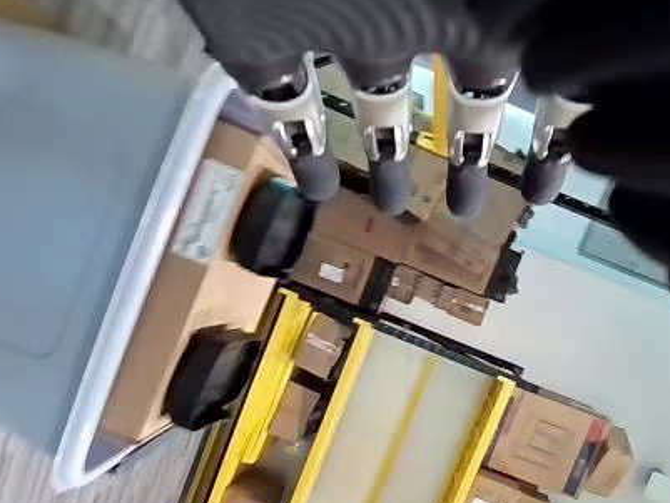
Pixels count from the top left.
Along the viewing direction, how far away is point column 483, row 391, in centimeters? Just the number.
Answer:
271.3
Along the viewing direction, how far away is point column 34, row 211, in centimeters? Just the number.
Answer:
75.8
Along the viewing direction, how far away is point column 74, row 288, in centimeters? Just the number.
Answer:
72.9
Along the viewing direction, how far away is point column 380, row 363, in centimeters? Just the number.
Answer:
283.5
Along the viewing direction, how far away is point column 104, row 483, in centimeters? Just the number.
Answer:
180.6
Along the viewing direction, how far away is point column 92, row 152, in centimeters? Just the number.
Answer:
75.5
